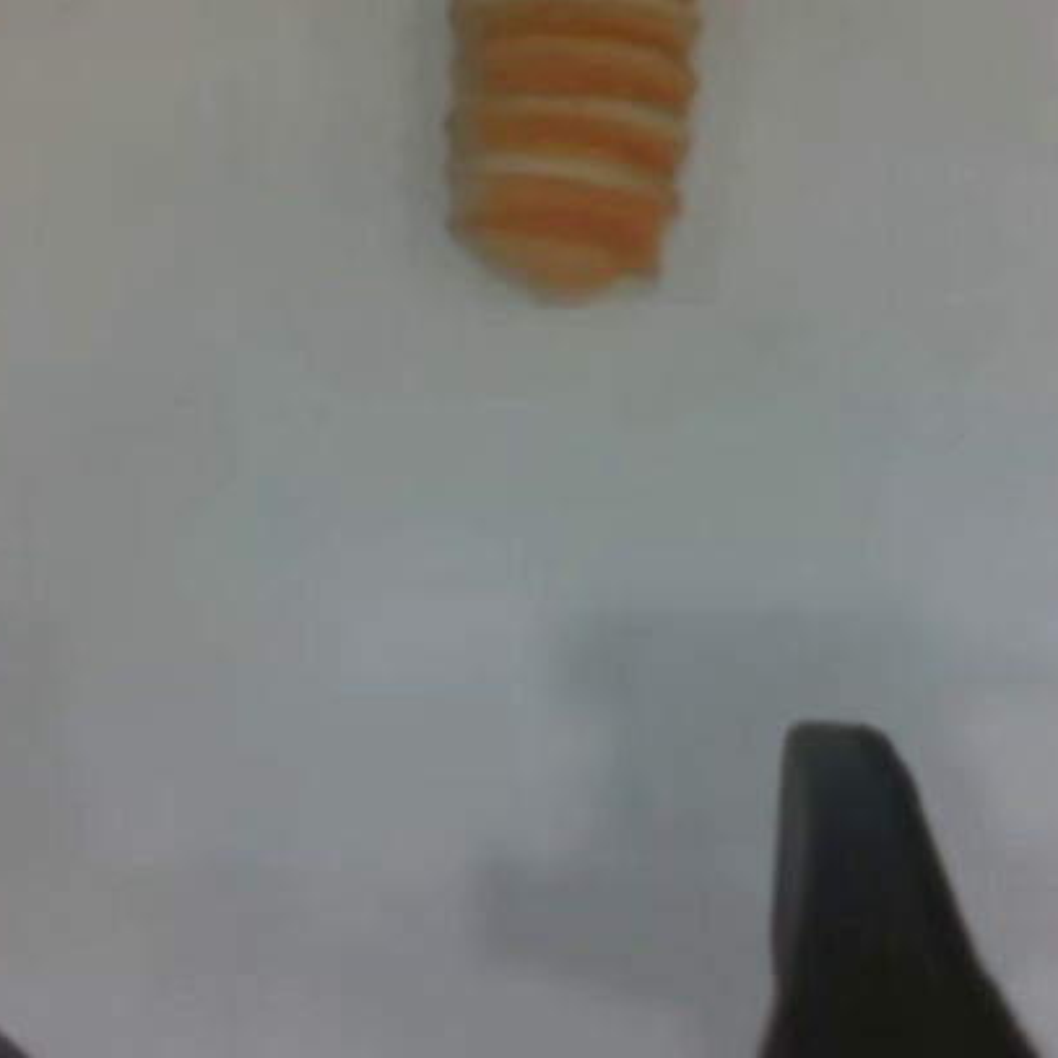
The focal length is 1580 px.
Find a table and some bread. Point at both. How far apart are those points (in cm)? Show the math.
Table: at (66, 461), depth ≈ 41.1 cm
Bread: at (575, 55), depth ≈ 38.4 cm
Offset in the image plane ≈ 16.4 cm
Depth offset = 41.1 - 38.4 = 2.7 cm
Distance = sqrt(offset in the image plane^2 + depth offset^2) = sqrt(16.4^2 + 2.7^2) = 16.6 cm
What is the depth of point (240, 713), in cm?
40.3
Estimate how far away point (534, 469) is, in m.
0.41
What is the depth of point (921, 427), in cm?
41.6
